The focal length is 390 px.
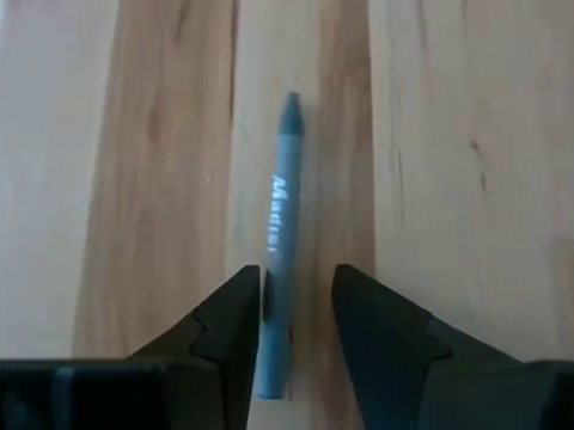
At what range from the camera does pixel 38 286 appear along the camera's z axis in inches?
4.36

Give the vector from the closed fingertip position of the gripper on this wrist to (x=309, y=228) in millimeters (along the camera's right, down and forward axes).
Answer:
(1, -16, 2)

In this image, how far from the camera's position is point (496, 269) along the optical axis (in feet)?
0.367

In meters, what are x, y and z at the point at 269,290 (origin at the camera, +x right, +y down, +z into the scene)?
(-0.005, 0.020, 0.104)

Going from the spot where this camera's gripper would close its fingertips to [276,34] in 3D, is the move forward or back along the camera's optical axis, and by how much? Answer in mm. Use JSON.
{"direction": "forward", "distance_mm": 20}

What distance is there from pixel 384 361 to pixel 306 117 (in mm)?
77

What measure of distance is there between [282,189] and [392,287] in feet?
0.138

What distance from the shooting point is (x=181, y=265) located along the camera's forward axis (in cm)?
11.1

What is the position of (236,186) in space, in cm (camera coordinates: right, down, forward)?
(-1.5, -0.8, 11.5)

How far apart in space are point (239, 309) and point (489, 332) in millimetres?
74

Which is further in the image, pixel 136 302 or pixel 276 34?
pixel 276 34

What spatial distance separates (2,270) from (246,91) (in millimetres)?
94

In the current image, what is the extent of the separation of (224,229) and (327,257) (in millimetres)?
31

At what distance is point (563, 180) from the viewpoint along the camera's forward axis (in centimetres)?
11.7

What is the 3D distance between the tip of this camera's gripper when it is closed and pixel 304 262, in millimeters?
7

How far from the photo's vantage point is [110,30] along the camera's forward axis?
0.132 m

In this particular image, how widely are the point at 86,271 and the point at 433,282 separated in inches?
3.97

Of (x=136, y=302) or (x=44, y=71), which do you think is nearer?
(x=136, y=302)

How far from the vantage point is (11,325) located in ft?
0.355

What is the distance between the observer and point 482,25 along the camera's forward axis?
12.8 cm

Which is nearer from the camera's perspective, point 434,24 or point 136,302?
point 136,302

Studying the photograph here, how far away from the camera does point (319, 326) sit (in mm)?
106

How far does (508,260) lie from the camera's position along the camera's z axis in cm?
11.2

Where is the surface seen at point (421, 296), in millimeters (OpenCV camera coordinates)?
(38, 23, 111)

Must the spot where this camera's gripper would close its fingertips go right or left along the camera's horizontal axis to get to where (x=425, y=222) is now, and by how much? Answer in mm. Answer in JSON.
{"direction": "right", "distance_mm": 35}
